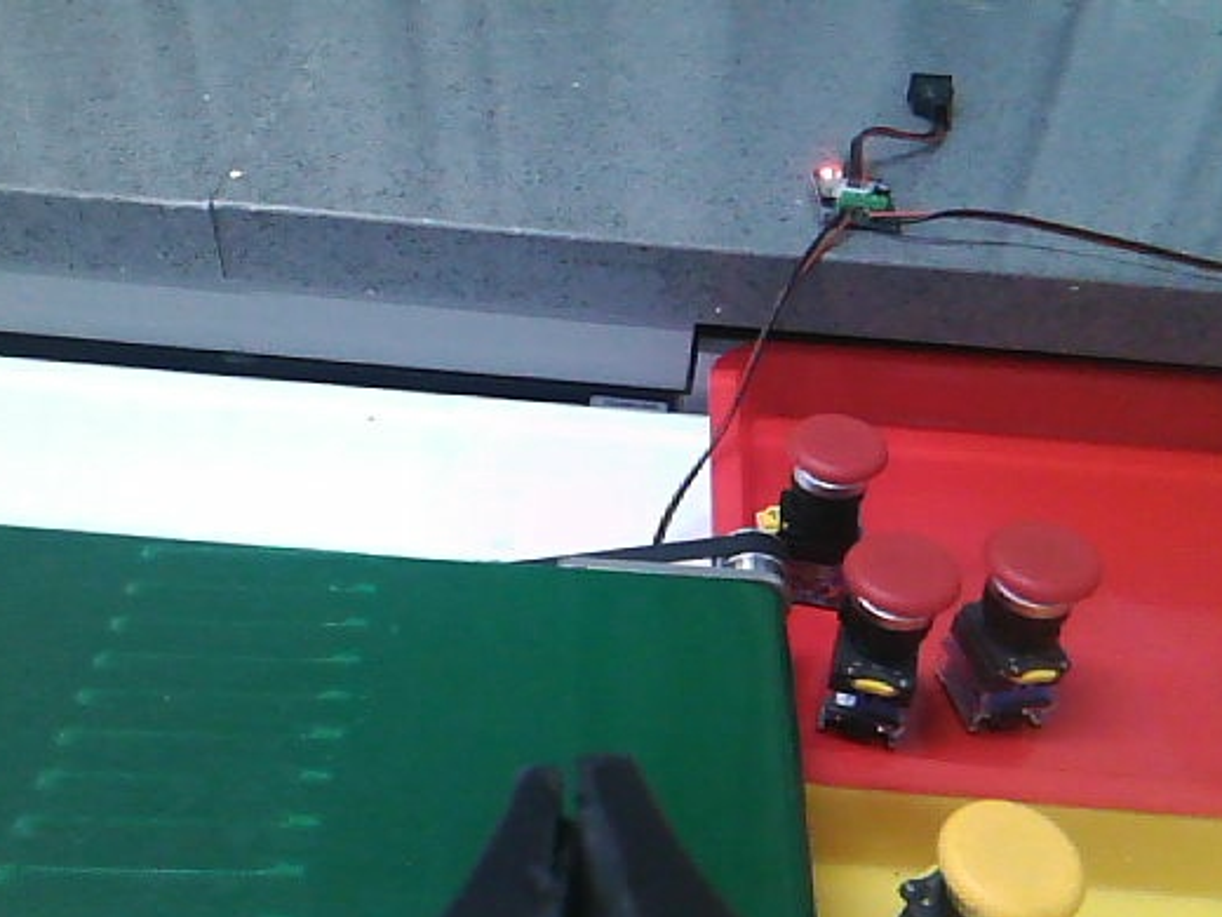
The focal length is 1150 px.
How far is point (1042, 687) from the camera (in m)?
0.411
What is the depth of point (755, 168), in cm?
56.0
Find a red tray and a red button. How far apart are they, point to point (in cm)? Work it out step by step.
Red tray: pixel (1190, 471), depth ~ 55.0 cm
Red button: pixel (903, 574), depth ~ 38.3 cm
Difference across the image ~ 18.8 cm
Depth difference = 55.0 - 38.3 = 16.7 cm
Straight-line distance = sqrt(difference across the image**2 + depth difference**2) = sqrt(18.8**2 + 16.7**2) = 25.1 cm
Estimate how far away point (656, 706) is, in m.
0.351
